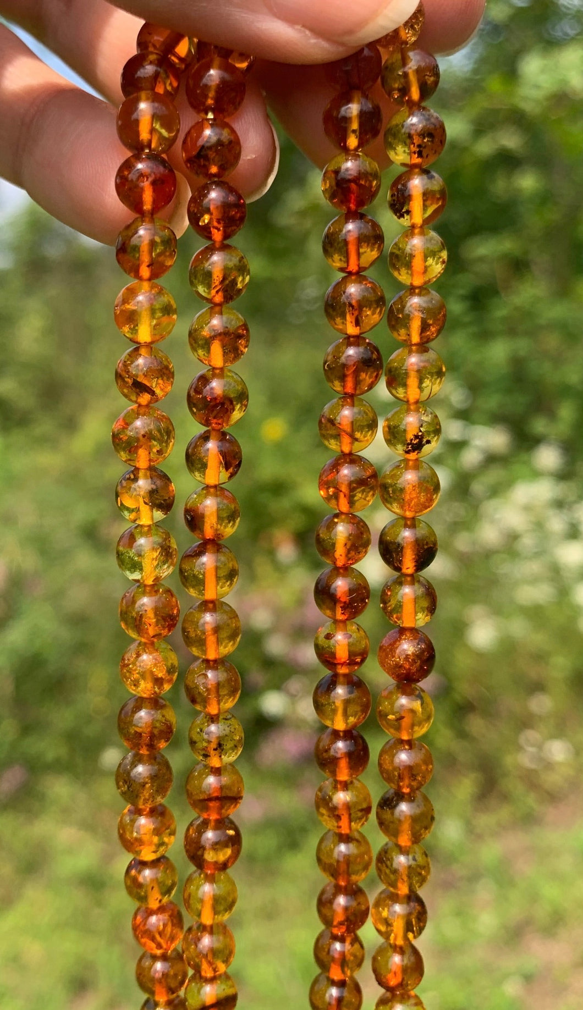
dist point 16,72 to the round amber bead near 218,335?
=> 0.087 meters
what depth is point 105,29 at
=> 0.223 meters
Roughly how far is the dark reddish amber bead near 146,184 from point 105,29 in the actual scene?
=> 0.065 meters
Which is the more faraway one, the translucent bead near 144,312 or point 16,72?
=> Point 16,72
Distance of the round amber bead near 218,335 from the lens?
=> 0.173 meters
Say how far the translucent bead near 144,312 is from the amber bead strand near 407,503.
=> 0.042 meters
